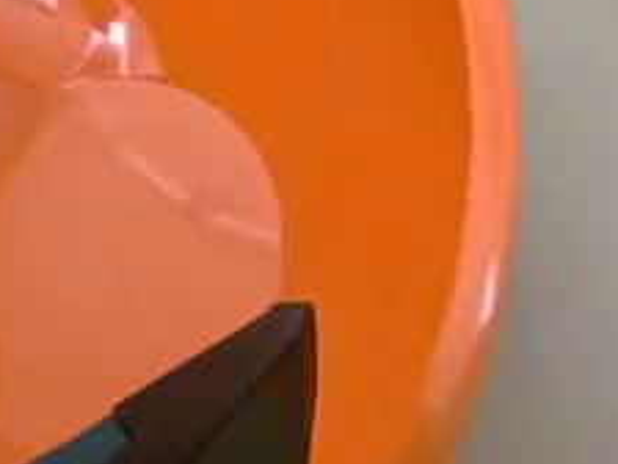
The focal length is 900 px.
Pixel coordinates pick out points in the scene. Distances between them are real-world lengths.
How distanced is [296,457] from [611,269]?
0.17 metres

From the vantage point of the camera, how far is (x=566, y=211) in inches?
9.87

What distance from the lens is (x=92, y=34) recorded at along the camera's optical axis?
26.7 centimetres

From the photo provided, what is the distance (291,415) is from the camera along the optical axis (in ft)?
0.30

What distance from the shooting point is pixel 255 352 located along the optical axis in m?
0.09

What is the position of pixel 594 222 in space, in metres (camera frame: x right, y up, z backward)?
(0.082, 0.003, -0.247)

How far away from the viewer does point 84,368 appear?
0.839 ft

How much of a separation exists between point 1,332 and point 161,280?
0.05 m

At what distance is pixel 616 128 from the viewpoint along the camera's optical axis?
25.3cm

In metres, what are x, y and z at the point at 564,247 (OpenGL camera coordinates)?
(0.073, -0.004, -0.248)

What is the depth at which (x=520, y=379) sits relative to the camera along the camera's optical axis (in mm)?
242

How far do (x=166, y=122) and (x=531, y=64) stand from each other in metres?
0.11

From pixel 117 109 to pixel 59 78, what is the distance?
0.065 feet

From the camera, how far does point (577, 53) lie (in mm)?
263

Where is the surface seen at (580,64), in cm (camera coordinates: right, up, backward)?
(8.3, 5.1, -26.2)

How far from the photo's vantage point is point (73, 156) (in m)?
0.27
